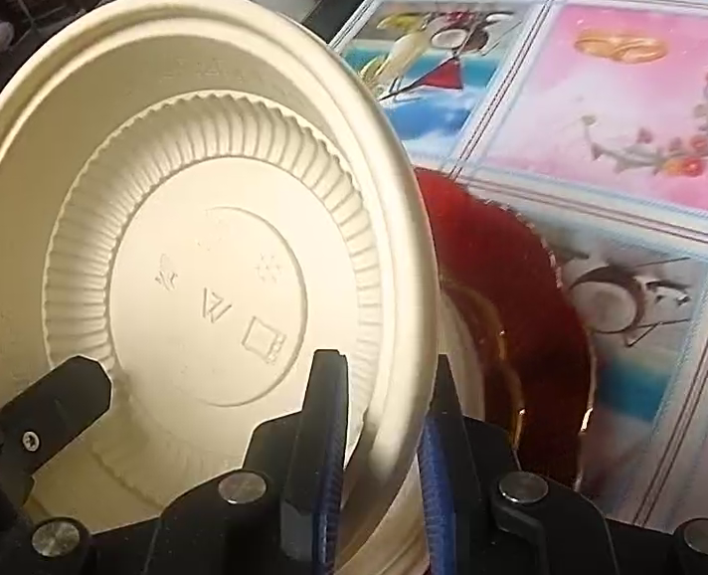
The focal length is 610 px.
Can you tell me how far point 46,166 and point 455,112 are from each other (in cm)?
22.8

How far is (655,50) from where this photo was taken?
11.03 inches

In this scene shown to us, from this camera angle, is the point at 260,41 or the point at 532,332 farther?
the point at 532,332

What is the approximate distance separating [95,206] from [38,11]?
4222mm

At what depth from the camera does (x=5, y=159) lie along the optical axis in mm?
155

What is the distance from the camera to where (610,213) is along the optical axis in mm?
251

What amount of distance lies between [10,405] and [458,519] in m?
0.120

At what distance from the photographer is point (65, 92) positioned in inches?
5.94

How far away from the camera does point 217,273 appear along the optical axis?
0.171m

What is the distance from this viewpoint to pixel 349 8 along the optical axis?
43.1 cm

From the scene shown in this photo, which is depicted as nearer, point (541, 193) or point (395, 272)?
point (395, 272)

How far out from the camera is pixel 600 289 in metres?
0.236

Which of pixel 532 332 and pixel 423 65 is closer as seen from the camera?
pixel 532 332

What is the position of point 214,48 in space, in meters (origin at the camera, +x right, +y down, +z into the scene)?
(-0.034, -0.056, 0.136)

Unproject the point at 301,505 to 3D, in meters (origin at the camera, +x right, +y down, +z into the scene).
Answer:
(-0.007, 0.031, 0.082)

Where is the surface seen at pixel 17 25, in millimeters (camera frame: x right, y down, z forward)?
(-2363, -1732, 3495)

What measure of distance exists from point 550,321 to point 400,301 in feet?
0.360

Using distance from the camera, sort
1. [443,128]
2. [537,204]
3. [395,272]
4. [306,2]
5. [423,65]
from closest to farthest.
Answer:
[395,272]
[537,204]
[443,128]
[423,65]
[306,2]

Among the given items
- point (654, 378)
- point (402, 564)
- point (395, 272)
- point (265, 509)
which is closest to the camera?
point (265, 509)

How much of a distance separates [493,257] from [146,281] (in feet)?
0.400

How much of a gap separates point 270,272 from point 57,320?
0.075 meters

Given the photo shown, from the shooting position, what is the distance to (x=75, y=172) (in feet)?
0.560

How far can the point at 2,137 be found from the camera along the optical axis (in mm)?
152
